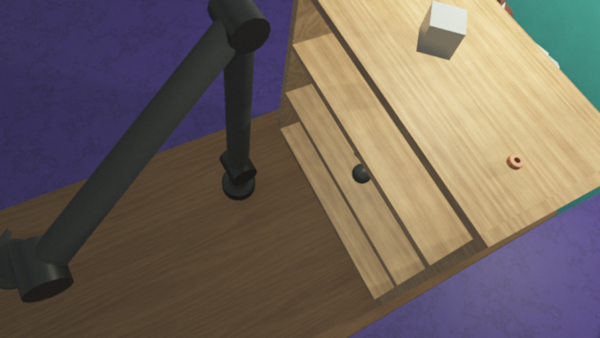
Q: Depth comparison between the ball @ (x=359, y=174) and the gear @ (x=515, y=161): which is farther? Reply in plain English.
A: Seen from the camera, of the ball @ (x=359, y=174) and the gear @ (x=515, y=161) the further one is the ball.
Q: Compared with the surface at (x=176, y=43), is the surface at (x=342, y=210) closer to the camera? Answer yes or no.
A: Yes.
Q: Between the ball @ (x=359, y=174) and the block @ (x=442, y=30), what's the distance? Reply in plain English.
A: Straight-line distance, the ball @ (x=359, y=174) to the block @ (x=442, y=30): 32.8 cm.
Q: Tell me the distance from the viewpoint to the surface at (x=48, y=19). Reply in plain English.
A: The scene depth at the surface at (x=48, y=19) is 205.4 cm.
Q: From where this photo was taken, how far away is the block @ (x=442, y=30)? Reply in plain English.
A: In this image, the depth of the block @ (x=442, y=30) is roughly 58.0 cm.
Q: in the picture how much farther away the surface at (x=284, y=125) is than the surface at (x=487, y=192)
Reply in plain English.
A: The surface at (x=284, y=125) sits deeper in the scene than the surface at (x=487, y=192), by 53.8 cm.
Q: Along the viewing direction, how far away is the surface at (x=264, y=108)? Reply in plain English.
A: The surface at (x=264, y=108) has a depth from the camera of 197.0 cm.
